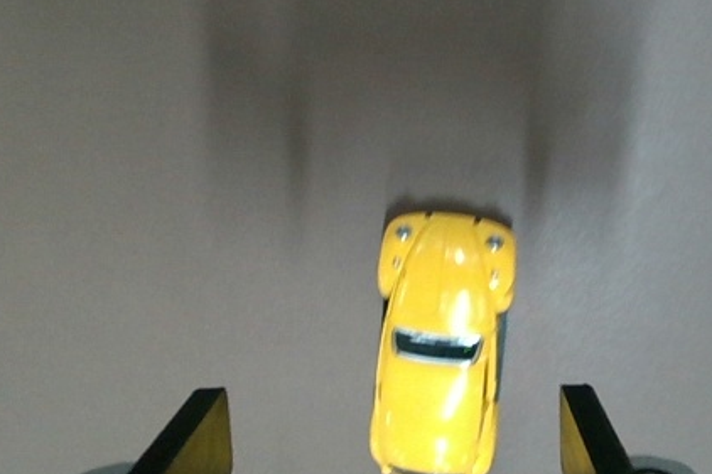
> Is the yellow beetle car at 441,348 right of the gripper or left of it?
right
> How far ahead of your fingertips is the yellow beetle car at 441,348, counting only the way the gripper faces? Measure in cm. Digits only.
3.9
